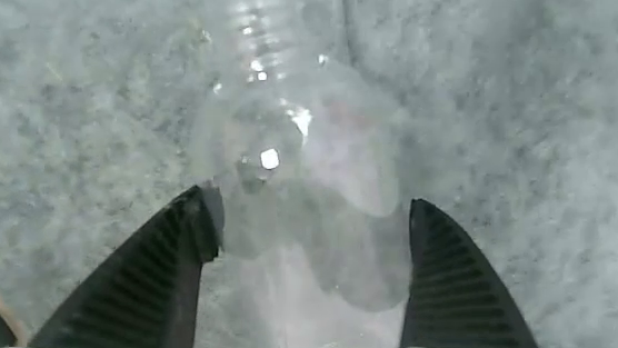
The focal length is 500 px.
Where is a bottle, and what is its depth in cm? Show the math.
Location: (293, 141)
Edges: (223, 198), (397, 179)
Size in the image = √((397 - 223)² + (198 - 179)²) = 175 px
Real size ≈ 4.5 cm
Depth = focal length · real size / size in the image = 500 · 4.5 / 175 = 12.9 cm
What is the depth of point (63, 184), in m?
0.128
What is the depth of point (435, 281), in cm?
9.8
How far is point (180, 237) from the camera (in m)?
0.113
